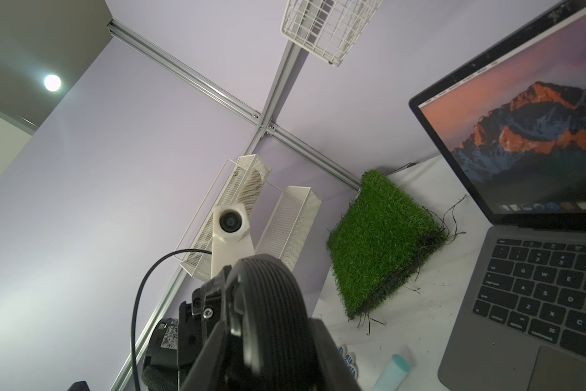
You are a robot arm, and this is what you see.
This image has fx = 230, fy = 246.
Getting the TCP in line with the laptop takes 24.5 centimeters right and 5.4 centimeters up.
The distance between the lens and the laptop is 23.7 centimeters.
